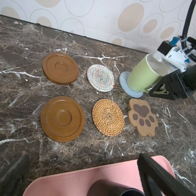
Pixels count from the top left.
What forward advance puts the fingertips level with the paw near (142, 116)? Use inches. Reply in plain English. It's 9 inches.
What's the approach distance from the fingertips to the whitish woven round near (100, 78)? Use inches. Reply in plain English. 12 inches along the approach axis.
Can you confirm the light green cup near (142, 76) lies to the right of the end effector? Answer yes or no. yes
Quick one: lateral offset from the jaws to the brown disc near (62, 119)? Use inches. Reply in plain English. For the brown disc near (62, 119): 2 inches to the left.
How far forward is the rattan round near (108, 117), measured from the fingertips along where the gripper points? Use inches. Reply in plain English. 8 inches ahead.
